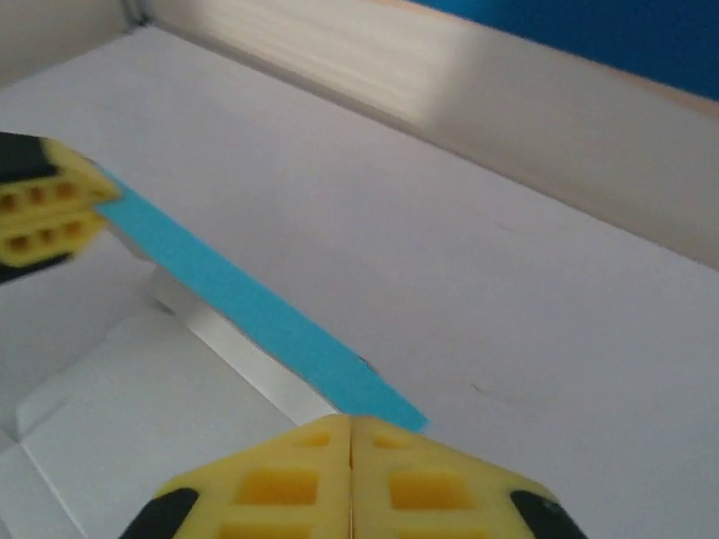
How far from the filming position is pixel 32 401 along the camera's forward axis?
32.9cm

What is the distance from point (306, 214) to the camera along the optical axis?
45.7 centimetres

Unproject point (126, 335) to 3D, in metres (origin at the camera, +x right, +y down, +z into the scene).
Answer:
(-0.181, 0.051, 0.366)

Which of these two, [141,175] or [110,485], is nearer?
[110,485]

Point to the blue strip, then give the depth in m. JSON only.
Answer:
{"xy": [239, 297], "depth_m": 0.186}

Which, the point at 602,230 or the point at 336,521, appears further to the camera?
the point at 602,230

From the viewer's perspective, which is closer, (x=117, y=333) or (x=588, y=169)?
(x=117, y=333)

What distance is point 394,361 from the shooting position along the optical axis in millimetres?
363

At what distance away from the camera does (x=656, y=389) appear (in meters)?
0.357

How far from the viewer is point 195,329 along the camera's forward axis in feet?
1.221

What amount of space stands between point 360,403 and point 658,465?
270 mm

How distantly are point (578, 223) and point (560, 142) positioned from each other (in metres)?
0.079

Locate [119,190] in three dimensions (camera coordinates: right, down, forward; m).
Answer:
(-0.120, -0.040, 0.234)

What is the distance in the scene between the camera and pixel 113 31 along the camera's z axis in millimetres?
735

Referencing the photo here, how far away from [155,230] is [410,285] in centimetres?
23.8

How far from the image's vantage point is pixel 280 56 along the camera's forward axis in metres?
0.628

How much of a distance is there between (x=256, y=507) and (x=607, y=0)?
1.447ft

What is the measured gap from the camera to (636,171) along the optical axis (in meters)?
0.436
